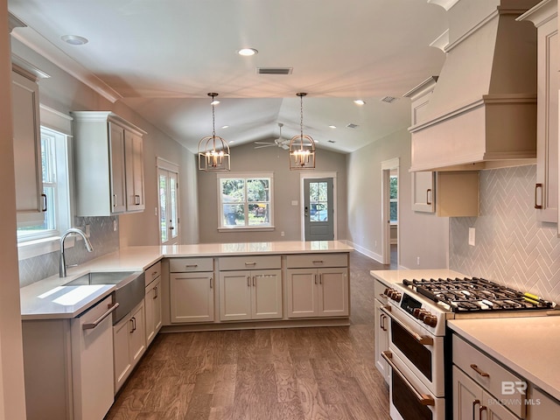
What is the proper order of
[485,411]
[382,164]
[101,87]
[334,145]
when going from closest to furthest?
[485,411] → [101,87] → [382,164] → [334,145]

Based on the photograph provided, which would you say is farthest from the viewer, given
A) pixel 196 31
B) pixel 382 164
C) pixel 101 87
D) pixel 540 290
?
pixel 382 164

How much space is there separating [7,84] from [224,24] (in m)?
1.54

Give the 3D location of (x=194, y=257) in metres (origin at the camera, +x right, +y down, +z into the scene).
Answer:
(-0.89, 0.49, 3.80)

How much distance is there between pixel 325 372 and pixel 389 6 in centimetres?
268

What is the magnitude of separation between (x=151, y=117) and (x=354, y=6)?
378 centimetres

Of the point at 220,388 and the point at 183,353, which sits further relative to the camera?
the point at 183,353

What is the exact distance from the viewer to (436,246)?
5.36 metres

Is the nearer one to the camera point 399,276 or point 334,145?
point 399,276

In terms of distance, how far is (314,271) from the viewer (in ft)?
12.8

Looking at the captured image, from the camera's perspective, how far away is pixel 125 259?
3498 millimetres

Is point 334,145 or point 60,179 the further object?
point 334,145

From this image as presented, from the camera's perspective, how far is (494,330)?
1548 mm

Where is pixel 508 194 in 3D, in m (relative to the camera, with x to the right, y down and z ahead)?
(1.35, -0.09, 2.16)

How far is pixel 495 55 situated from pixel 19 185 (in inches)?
98.3

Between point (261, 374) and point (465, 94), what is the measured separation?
2.47 m

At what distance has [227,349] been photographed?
136 inches

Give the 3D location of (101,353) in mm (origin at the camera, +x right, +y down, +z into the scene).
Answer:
(-1088, 876, 2229)

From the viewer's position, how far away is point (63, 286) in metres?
2.47

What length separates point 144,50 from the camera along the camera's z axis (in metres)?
2.81

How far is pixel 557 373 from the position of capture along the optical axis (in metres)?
1.16

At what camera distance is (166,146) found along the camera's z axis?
20.9 ft

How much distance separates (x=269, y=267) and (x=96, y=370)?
1.99 m
